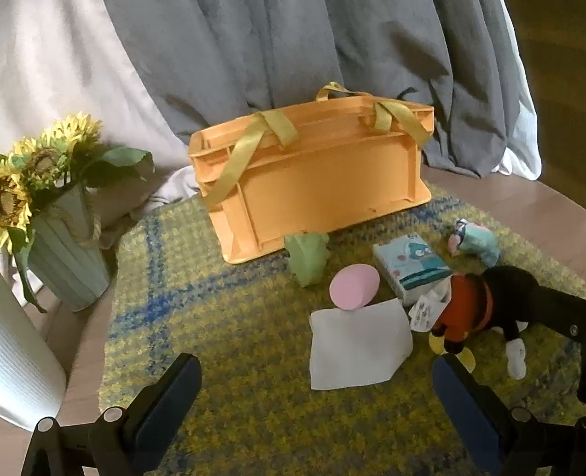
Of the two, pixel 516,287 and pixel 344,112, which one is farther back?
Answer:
pixel 344,112
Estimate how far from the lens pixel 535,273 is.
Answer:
about 22.0 centimetres
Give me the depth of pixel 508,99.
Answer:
about 35.7 centimetres
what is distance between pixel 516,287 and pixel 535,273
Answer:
about 12.5 centimetres
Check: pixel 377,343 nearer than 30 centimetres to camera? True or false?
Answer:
true
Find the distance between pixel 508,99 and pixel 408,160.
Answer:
about 28.7 centimetres
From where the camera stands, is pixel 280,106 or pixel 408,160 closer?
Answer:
pixel 408,160
